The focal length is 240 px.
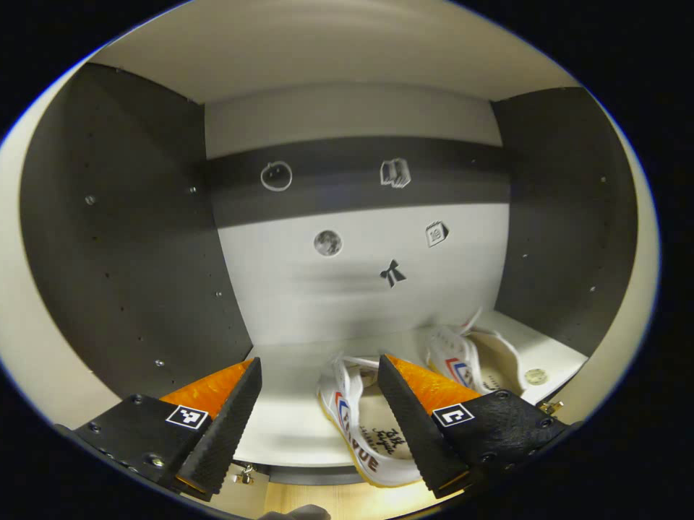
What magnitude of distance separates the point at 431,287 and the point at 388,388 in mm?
269

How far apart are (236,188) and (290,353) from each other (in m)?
0.293

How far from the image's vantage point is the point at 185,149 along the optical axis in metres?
0.191

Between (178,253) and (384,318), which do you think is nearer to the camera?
(178,253)

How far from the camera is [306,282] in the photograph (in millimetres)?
327

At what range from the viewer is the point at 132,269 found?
0.115 metres

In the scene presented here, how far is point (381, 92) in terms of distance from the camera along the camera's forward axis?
0.249 metres

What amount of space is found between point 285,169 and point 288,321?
0.258 meters

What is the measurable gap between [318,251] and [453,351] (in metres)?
0.222

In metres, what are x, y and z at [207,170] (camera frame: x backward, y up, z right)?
(-0.255, 0.142, -0.189)

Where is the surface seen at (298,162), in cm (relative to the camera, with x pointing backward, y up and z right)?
(-27.2, 14.6, -6.1)

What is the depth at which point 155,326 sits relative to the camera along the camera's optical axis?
0.131 m

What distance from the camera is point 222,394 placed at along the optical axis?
81mm

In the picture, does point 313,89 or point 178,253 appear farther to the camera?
point 313,89

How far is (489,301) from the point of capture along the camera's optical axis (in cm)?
38.8

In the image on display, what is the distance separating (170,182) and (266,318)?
26.5 cm

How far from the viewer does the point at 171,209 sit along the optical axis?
0.578ft

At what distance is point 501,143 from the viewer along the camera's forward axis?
0.944ft

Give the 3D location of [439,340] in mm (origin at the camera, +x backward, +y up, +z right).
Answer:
(-244, -107, 111)

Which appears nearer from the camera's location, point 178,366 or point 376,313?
point 178,366

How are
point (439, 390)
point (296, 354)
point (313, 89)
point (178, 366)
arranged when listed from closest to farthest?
point (439, 390), point (178, 366), point (313, 89), point (296, 354)

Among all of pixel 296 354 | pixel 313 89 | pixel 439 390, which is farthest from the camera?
pixel 296 354

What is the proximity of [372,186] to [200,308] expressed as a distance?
274mm
